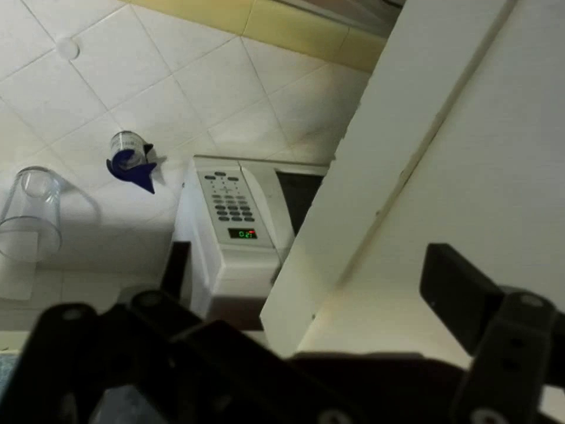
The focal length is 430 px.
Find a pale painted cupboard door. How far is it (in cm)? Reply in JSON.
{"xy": [361, 194], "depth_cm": 30.9}
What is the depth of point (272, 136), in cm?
72.1
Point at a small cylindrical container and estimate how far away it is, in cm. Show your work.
Position in the image: (129, 143)
Opposite edges: (110, 149), (155, 168)
Apparent size = √((155 - 110)² + (168 - 149)²) = 49 px
Actual size ≈ 7.1 cm
Distance from the camera = focal length · actual size / apparent size = 430 · 7.1 / 49 = 62.3 cm
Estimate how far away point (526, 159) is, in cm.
20.6
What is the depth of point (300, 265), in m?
0.39
